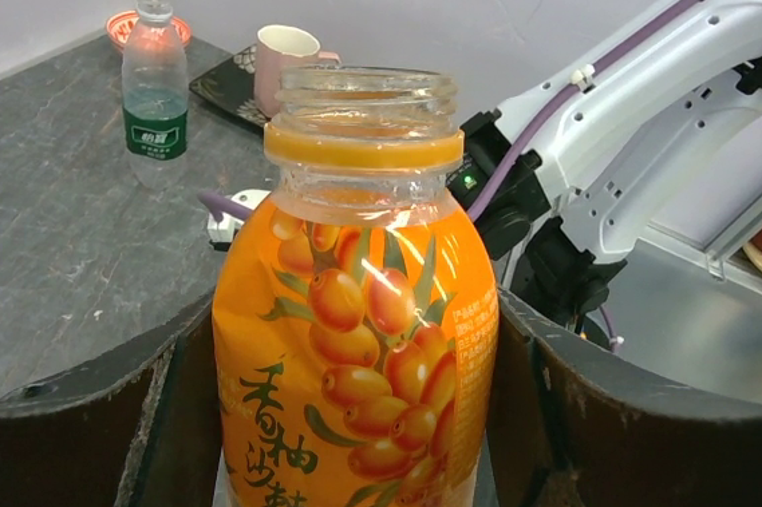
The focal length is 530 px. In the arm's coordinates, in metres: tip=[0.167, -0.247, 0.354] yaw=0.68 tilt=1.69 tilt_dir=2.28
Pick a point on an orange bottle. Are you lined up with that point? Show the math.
Orange bottle: at (358, 308)
Where the gripper would land, going straight down: (358, 291)
Error right in the image ≈ -0.008 m
Error up in the image ≈ -0.039 m
Image right, in the arm's axes = (cos(yaw), sin(yaw)) = (cos(0.68), sin(0.68)) = (0.778, 0.629)
Image up, in the arm's axes = (-sin(yaw), cos(yaw)) = (-0.629, 0.778)
Move = error right × image right + error up × image up = -0.008 × (0.778, 0.629) + (-0.039) × (-0.629, 0.778) = (0.018, -0.035) m
New position = tip + move = (0.167, -0.247) + (0.018, -0.035) = (0.185, -0.282) m
Distance to move = √(0.018² + (-0.035)²) = 0.039 m
Lined up (within 0.02 m)? 0.039 ≥ 0.02, so no
